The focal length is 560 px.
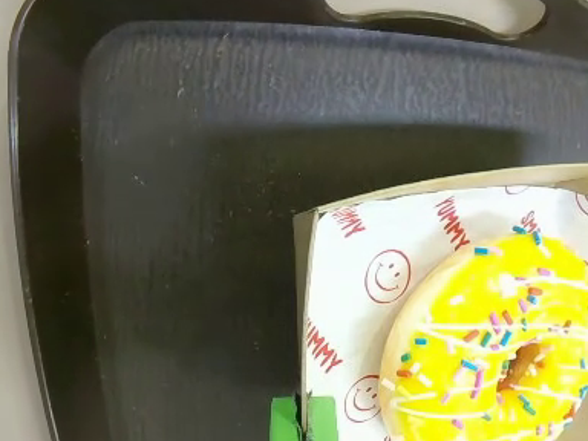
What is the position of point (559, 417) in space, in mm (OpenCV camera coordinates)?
(100, 73, 183)

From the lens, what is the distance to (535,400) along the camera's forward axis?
18.0 centimetres

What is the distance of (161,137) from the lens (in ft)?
0.649

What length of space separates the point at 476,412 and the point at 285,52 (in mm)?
144

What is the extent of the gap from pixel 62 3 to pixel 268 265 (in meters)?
0.124

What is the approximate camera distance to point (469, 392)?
0.549 feet

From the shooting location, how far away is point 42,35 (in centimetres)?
17.3

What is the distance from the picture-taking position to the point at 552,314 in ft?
0.564

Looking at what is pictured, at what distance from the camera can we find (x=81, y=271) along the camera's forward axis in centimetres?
20.2

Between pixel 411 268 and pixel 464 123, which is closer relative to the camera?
pixel 411 268

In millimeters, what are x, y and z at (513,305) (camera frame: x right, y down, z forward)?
(71, 27, 167)

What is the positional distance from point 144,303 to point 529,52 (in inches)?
7.40

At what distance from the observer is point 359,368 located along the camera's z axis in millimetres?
169

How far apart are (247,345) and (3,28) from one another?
157mm

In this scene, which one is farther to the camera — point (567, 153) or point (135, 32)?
point (567, 153)

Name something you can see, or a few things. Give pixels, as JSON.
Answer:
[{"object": "yellow-iced ring donut", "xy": [501, 356]}]

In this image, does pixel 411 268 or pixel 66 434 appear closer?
pixel 411 268

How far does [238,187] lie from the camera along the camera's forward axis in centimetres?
20.6
